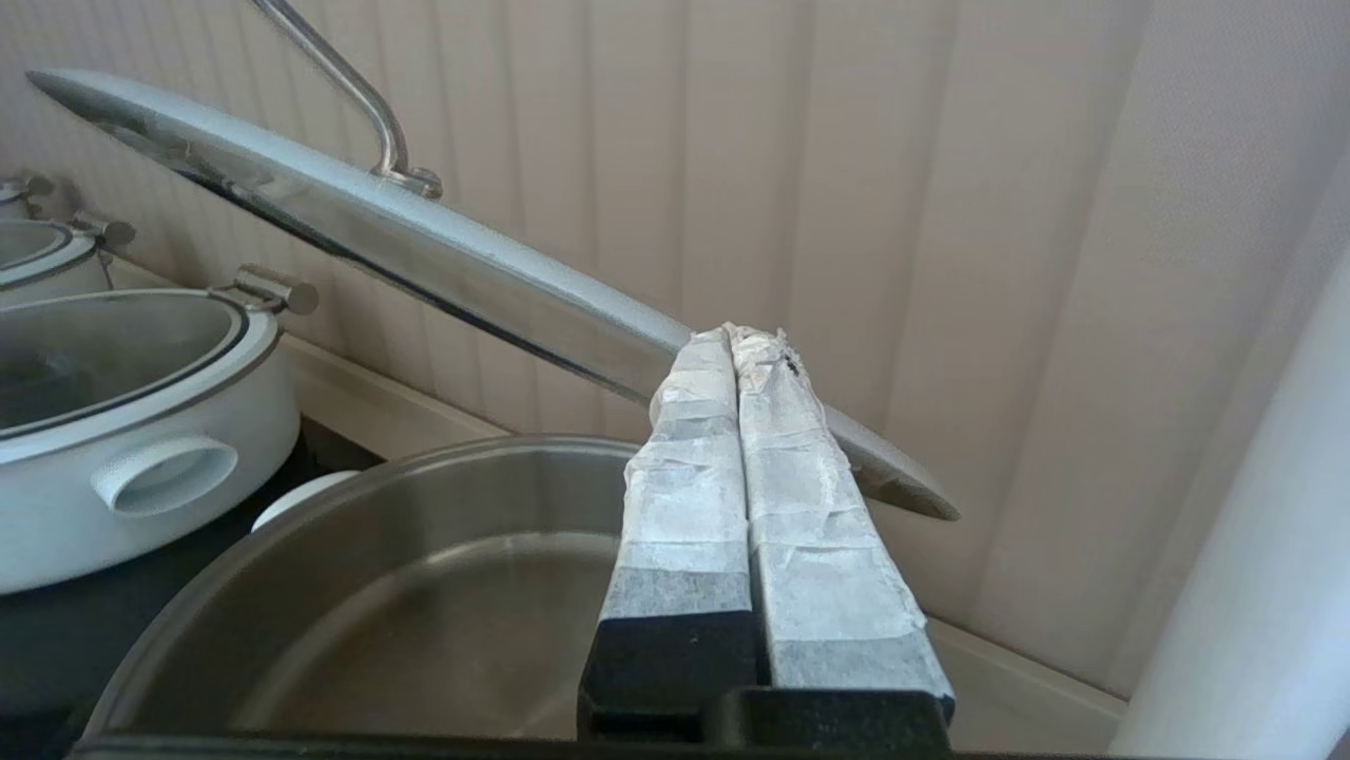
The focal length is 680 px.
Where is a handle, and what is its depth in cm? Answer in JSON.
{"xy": [166, 473], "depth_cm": 45.8}
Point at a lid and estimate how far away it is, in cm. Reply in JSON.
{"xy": [39, 244], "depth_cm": 73.0}
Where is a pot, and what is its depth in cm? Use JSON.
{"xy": [148, 404], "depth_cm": 45.3}
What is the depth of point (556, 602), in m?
0.422
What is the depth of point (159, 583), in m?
0.456
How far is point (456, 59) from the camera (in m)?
0.470
